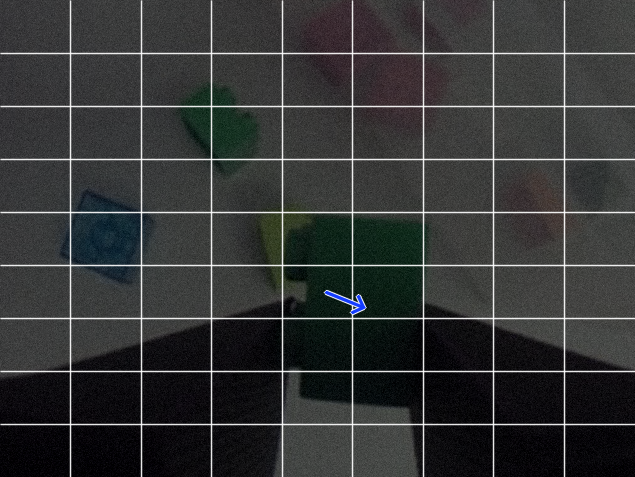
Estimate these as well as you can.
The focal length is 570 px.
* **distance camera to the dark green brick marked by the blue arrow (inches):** 3.7
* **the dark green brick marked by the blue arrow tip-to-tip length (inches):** 1.2
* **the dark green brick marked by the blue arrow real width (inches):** 0.8
